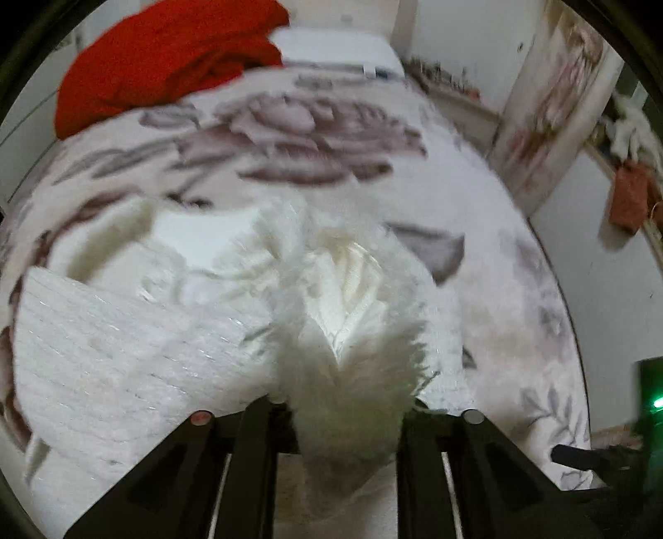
(1) What's the distance to pixel x=533, y=171 from the camera position (cm)?
Solution: 85.6 cm.
(2) What's the depth of pixel x=531, y=417 in this frame (cm)?
Solution: 20.2 cm.
(3) 100 cm — is pixel x=362, y=64 closer than that to the camera? True or false?
Solution: True.
(4) quick q: pixel x=469, y=207 farther from cam than pixel x=469, y=94? True or false?
Solution: False.
